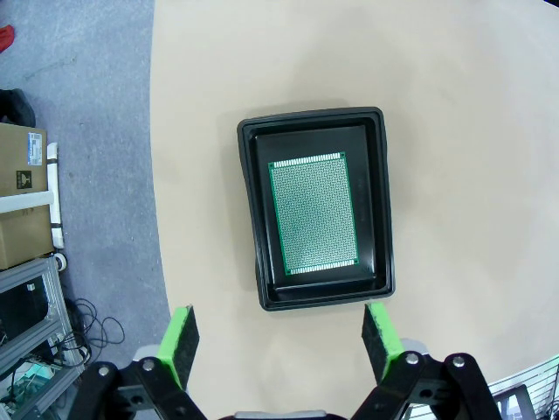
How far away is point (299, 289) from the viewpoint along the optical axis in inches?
12.95

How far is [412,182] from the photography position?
32.0cm

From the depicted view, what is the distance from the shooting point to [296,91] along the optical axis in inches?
12.18

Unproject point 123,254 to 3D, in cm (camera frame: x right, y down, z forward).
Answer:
(-66.9, 16.9, 122.8)

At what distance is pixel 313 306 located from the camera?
1.023ft

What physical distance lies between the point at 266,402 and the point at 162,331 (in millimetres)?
1084

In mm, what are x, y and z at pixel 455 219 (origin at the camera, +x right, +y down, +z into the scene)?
(202, 5, 325)

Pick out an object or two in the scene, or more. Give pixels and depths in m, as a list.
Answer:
- black tray (254, 220): 0.294 m
- pale green board (312, 214): 0.324 m

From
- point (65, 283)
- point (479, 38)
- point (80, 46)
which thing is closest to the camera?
point (479, 38)

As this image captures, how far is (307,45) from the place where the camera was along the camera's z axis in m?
0.302

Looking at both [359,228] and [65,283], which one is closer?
[359,228]

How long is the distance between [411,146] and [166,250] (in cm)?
29.2

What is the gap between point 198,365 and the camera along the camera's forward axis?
1.158 feet

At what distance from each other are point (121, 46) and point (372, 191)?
1.313 metres

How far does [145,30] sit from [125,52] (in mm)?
127

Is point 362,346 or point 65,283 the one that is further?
point 65,283

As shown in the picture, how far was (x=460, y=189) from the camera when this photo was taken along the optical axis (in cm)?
32.0

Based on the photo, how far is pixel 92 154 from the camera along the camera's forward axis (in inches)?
45.94
